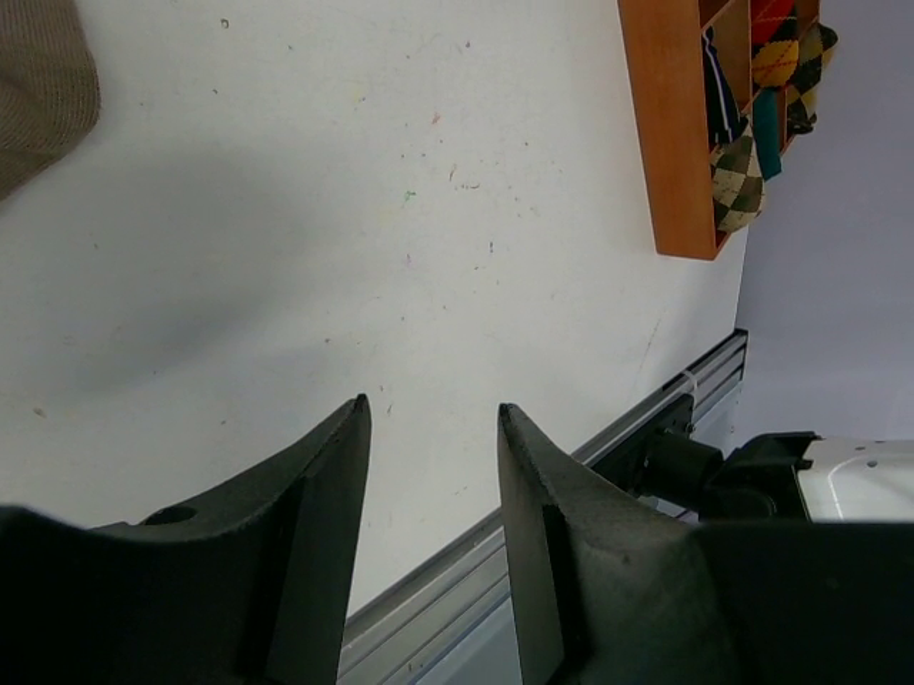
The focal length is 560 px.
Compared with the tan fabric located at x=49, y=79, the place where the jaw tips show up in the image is lower.
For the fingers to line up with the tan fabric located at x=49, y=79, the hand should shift 9.8 cm to the left.
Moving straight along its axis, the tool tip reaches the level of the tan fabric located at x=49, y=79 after 5.9 cm.
